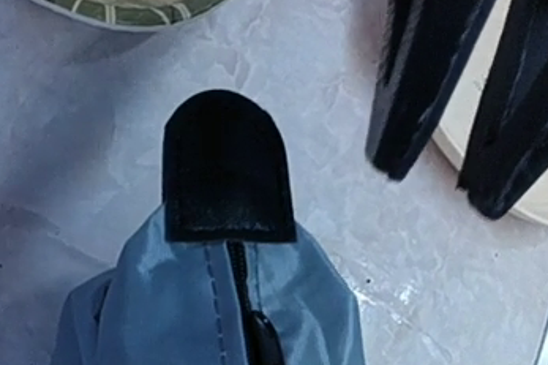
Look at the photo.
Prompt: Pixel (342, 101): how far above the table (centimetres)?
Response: about 0.0 cm

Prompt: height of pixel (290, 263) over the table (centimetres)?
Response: about 10.3 cm

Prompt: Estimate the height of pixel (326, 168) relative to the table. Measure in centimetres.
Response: about 0.0 cm

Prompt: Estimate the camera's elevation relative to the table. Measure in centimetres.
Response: about 21.1 cm

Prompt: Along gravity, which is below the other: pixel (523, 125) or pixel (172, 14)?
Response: pixel (172, 14)

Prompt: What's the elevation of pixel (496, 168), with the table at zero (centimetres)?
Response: about 14.7 cm

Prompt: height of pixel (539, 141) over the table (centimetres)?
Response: about 15.6 cm

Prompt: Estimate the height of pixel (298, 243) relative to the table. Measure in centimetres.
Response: about 10.2 cm

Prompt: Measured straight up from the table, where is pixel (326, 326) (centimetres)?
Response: about 10.9 cm

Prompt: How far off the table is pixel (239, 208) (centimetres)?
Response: about 10.1 cm

